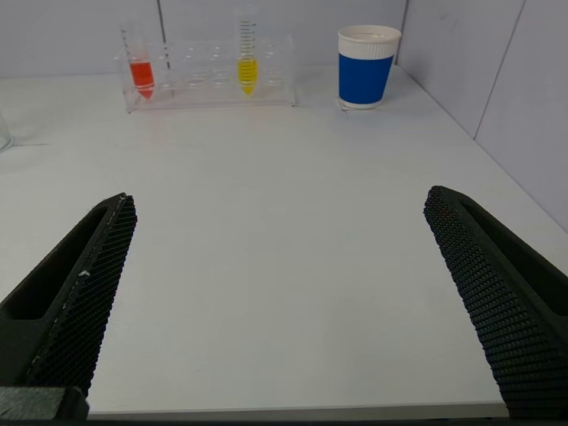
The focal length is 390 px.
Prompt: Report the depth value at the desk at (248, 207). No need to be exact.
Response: It's 353 millimetres away.

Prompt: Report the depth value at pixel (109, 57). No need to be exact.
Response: It's 642 millimetres away.

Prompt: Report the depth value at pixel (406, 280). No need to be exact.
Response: It's 288 millimetres away.

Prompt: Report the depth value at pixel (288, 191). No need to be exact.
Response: It's 374 millimetres away.

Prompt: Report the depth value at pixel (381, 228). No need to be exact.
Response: It's 335 millimetres away.

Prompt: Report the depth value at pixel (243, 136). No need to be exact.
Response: It's 465 millimetres away.

